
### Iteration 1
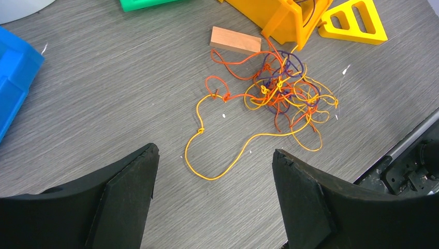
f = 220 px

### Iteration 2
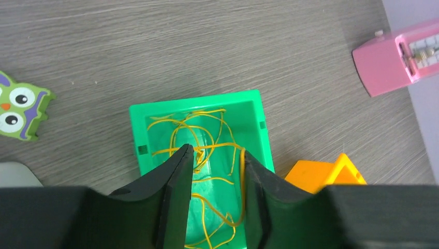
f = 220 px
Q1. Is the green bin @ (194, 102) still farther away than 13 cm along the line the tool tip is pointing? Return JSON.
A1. {"result": false}

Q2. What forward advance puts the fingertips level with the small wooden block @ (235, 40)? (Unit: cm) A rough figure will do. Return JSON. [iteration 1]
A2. {"result_cm": 22}

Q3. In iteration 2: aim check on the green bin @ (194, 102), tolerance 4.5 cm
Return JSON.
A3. {"result": true}

